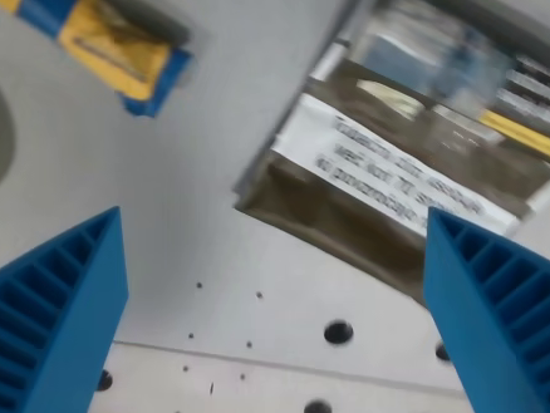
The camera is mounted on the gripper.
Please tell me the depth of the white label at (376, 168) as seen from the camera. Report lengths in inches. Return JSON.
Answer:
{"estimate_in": 16.1}
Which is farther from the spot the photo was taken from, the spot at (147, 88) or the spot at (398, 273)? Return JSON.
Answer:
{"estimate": "spot at (398, 273)"}
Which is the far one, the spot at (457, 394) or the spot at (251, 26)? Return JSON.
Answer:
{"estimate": "spot at (457, 394)"}
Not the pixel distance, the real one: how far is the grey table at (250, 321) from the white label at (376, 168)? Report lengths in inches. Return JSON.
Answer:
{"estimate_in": 4.8}
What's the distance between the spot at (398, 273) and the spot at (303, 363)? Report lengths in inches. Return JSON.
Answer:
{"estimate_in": 3.5}
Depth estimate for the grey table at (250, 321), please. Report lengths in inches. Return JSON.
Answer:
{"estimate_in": 17.9}
